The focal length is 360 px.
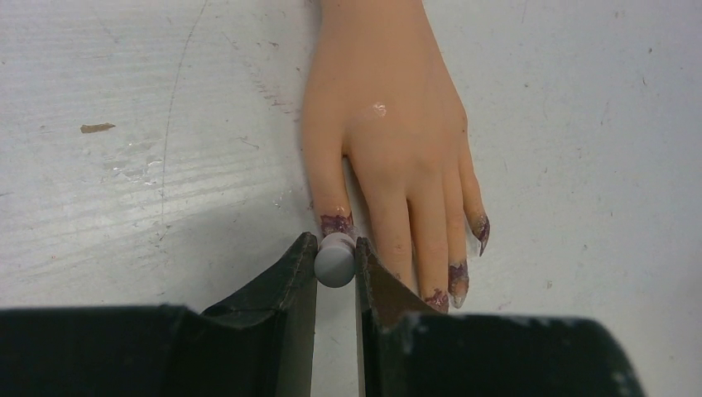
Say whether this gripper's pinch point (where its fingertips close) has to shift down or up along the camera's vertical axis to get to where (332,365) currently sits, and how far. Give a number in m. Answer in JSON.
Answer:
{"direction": "down", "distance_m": 0.067}

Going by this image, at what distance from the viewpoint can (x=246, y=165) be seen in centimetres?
17.5

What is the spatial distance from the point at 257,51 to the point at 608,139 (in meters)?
0.260

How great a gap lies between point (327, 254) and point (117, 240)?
0.313 feet

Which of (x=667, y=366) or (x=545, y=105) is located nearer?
(x=545, y=105)

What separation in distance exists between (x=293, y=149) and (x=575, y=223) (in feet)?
0.673

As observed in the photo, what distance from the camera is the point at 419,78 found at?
16.4cm

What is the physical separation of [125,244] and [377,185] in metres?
0.115

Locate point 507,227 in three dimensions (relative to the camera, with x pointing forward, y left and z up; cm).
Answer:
(22.9, -10.2, -1.6)

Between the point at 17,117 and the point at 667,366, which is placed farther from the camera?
the point at 667,366

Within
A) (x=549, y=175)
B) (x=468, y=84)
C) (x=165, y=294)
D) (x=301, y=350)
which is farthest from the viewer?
(x=549, y=175)

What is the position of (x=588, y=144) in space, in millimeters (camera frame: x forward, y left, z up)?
(260, -175, 43)

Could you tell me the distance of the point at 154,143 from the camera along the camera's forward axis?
6.33 inches

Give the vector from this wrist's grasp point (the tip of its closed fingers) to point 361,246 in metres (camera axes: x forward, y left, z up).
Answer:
(-0.024, -0.009, 0.002)

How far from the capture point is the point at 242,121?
17.5 cm

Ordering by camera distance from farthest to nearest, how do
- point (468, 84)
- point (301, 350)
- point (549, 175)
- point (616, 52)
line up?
point (616, 52) > point (549, 175) > point (468, 84) > point (301, 350)

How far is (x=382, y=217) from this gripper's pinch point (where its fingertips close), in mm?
32

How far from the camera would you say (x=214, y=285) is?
167 mm

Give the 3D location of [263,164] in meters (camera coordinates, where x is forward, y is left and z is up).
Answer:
(0.178, 0.042, 0.019)

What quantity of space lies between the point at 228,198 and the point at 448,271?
0.403ft

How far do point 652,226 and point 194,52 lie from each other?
1.138 feet

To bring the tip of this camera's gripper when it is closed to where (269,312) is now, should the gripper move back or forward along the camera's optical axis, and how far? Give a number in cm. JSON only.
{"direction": "back", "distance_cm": 7.7}

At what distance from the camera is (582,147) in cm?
25.8

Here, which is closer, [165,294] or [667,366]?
[165,294]

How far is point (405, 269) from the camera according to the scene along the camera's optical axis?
17.8 cm

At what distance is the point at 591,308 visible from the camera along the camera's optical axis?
0.830ft

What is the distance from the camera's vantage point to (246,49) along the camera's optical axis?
0.581 ft
